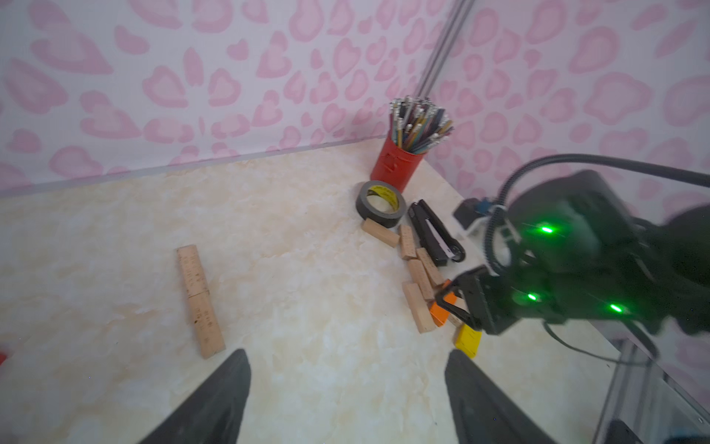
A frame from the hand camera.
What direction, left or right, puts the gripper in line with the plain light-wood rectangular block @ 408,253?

right

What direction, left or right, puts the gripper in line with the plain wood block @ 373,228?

right

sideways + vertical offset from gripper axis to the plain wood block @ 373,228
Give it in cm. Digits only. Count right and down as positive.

(5.0, 14.8)

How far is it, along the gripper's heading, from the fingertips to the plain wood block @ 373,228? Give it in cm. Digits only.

36.8

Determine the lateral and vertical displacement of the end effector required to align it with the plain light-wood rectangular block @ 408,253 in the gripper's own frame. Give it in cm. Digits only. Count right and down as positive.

(11.5, 18.0)

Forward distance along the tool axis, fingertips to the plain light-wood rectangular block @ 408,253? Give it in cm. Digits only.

33.4

